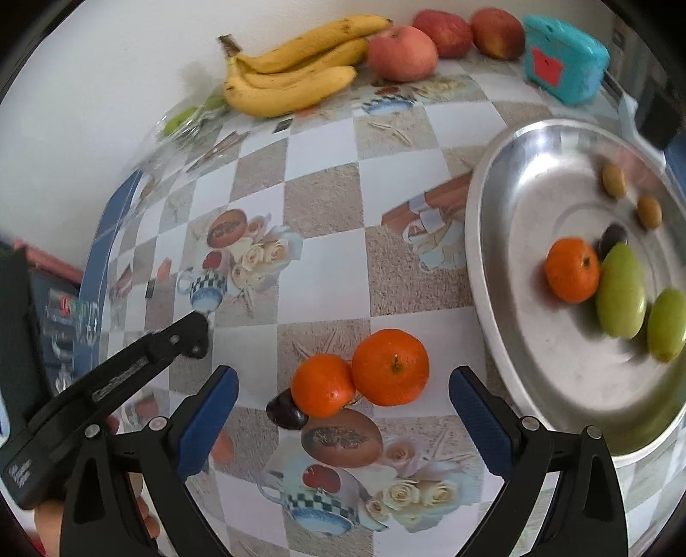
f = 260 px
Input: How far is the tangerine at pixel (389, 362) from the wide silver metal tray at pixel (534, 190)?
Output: Best guess: 15.4 centimetres.
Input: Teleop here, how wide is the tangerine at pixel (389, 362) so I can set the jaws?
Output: I'd say 3.8 centimetres.
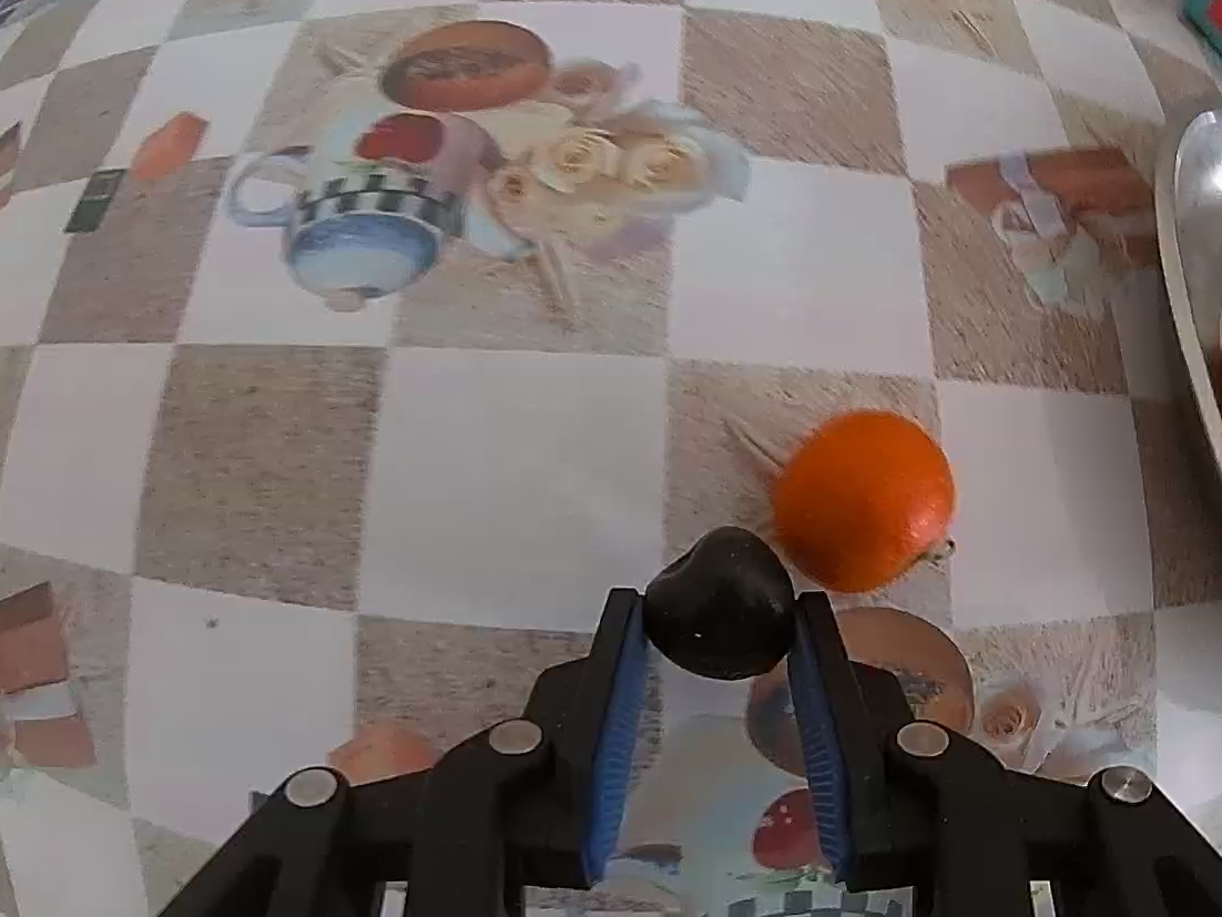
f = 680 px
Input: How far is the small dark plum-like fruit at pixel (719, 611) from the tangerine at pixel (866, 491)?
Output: Best guess: 3.5 centimetres.
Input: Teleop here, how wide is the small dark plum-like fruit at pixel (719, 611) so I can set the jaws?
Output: I'd say 2.6 centimetres.
